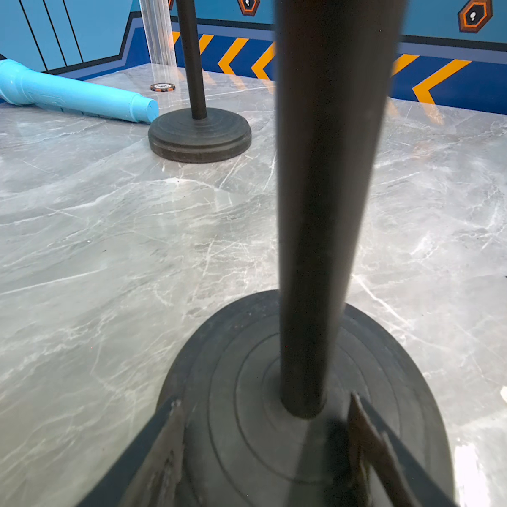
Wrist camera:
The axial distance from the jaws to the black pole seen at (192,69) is 26.2 cm.
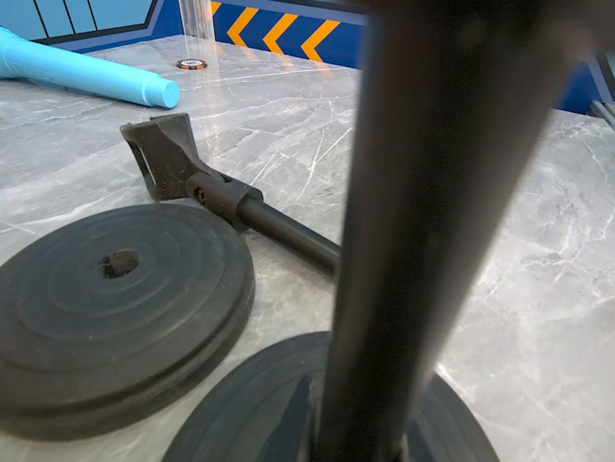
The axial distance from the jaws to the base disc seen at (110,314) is 3.4 cm.
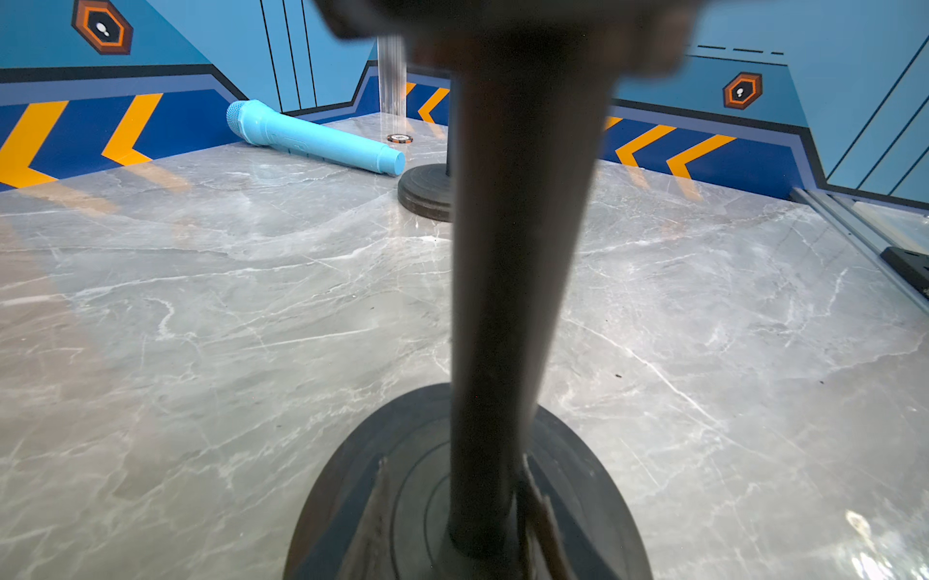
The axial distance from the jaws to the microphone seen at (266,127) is 37.3 cm.
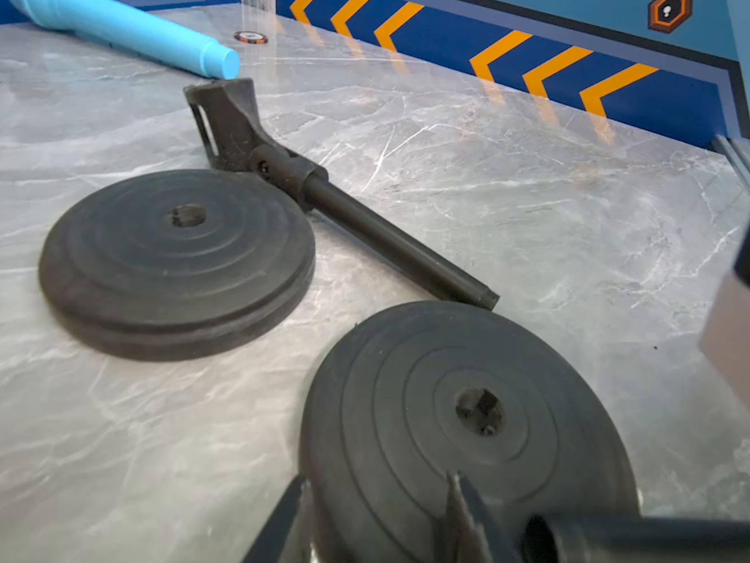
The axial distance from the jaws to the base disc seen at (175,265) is 7.3 cm.
